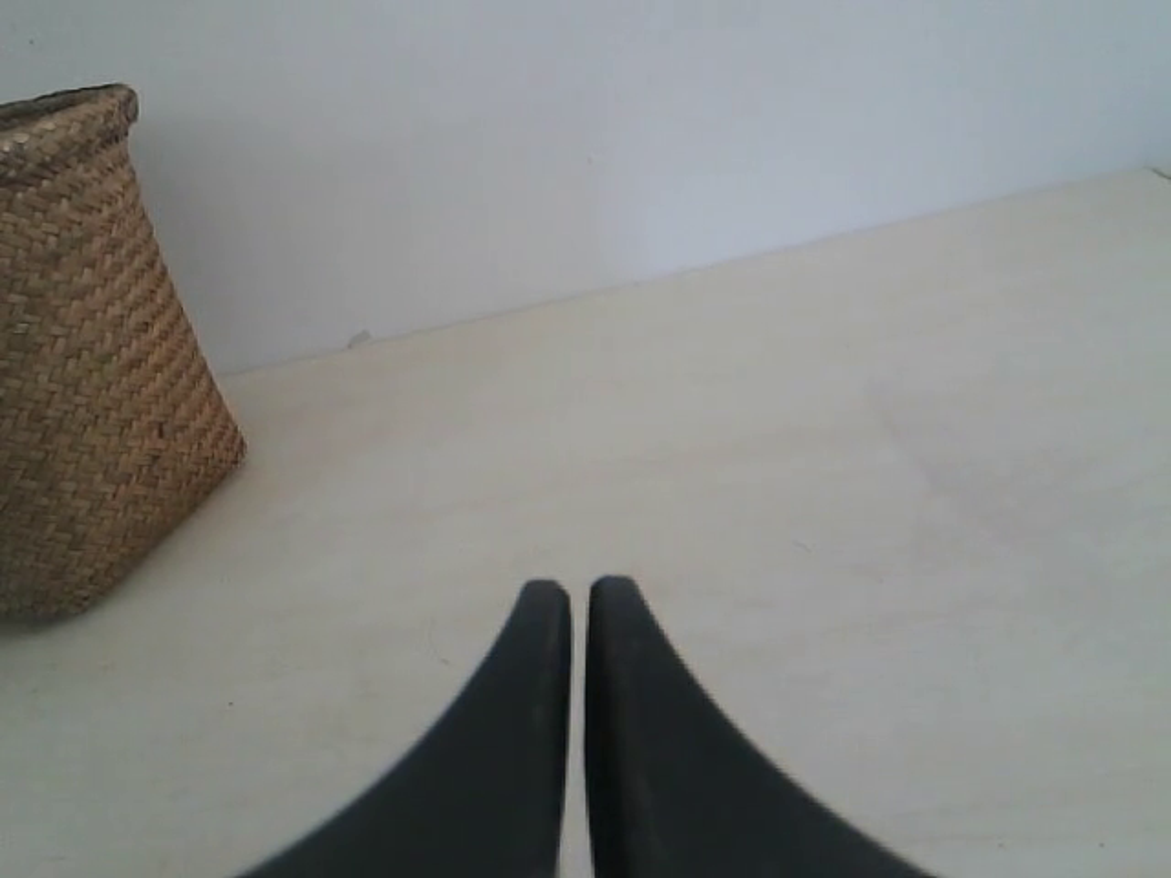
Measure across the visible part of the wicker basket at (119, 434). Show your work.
Physical size: about 27.5 cm
Opposite edges: (122, 86), (122, 577)
Size in the image = 577 - 86 = 491 px
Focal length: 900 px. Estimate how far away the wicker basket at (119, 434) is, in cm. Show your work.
Distance from the camera = focal length * physical size / size in the image = 900 * 27.5 / 491 = 50.4 cm
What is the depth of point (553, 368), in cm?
61.8
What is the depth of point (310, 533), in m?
0.511
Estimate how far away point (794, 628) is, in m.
0.365
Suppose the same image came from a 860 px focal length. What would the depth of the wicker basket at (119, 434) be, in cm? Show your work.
Distance from the camera = focal length * physical size / size in the image = 860 * 27.5 / 491 = 48.2 cm
